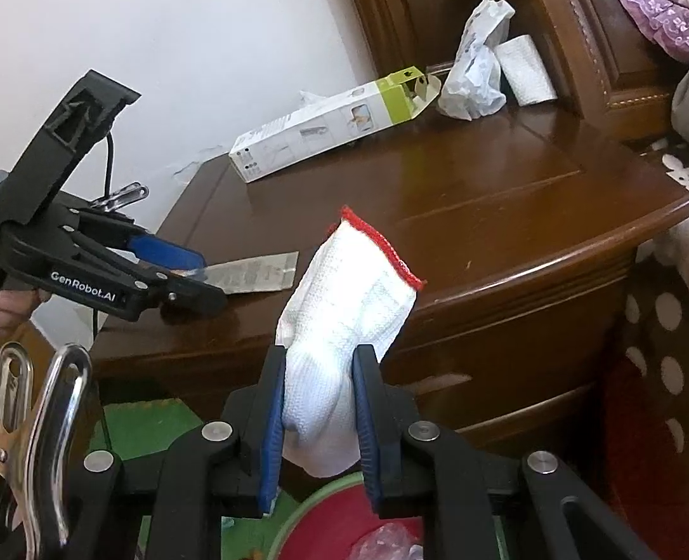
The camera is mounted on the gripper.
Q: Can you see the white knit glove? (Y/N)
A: Y.
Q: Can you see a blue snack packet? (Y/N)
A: N.
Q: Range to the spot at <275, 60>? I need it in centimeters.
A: Around 47.0 centimetres.
